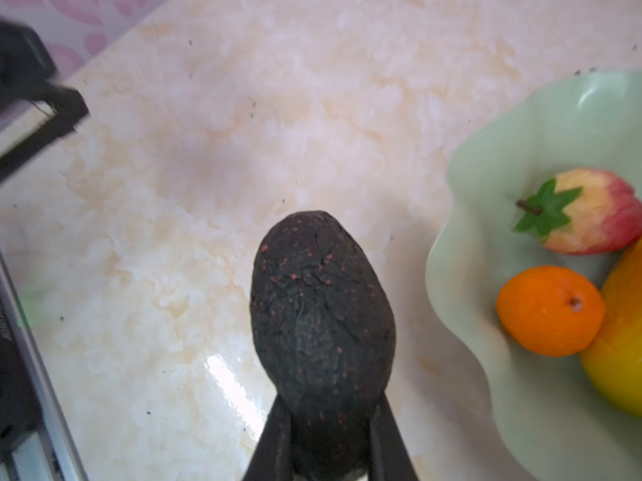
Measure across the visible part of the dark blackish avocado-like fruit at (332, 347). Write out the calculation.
Real size ≈ 4.1 cm
Opposite edges: (263, 368), (395, 329)
Size in pixels = √((395 − 263)² + (368 − 329)²) = 138 px
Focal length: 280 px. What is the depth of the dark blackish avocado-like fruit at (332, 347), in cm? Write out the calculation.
Depth = focal length × real size / size in pixels = 280 × 4.1 / 138 = 8.3 cm
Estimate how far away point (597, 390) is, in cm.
16.2
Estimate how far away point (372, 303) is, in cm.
8.6
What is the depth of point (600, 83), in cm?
16.6
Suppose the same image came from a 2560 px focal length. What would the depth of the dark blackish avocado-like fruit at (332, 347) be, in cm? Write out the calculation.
Depth = focal length × real size / size in pixels = 2560 × 4.1 / 138 = 76.1 cm
